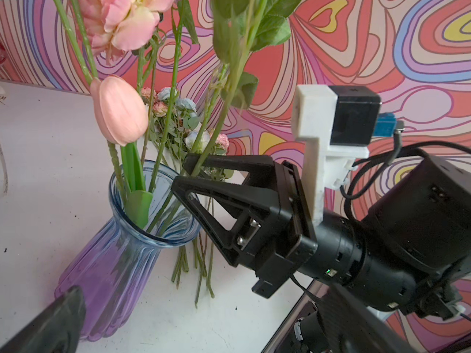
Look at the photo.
Operator: If the camera panned left, would the stem at (81, 22)'s distance from the centre of the view grow?
Robot: no
Operator: Which way should the stem at (81, 22) slide to get closer to the centre of the photo, left or right?
Robot: right
